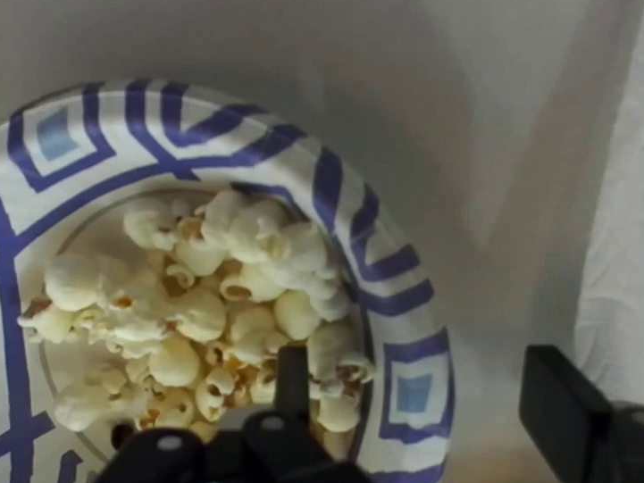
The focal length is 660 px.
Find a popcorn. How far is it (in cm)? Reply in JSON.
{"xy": [174, 361], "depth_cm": 18.3}
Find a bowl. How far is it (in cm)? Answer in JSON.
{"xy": [119, 139], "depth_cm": 15.0}
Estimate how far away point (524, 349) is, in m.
0.18
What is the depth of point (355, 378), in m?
0.18
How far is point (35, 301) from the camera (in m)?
0.19
